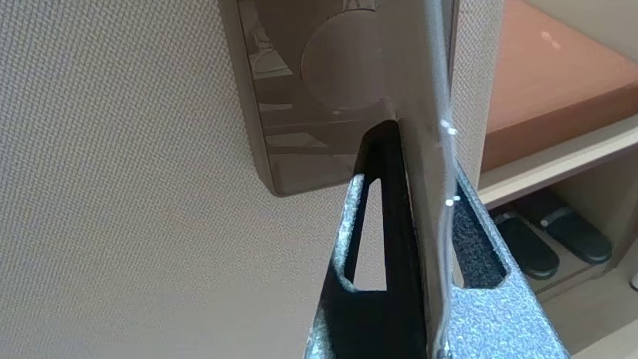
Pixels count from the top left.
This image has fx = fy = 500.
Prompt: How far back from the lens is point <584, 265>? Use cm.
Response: 104.8 centimetres

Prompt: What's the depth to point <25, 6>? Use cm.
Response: 13.3 centimetres

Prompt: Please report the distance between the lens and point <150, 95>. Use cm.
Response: 15.8 centimetres

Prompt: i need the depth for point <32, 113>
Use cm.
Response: 15.1 centimetres

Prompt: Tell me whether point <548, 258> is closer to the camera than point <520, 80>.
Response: no

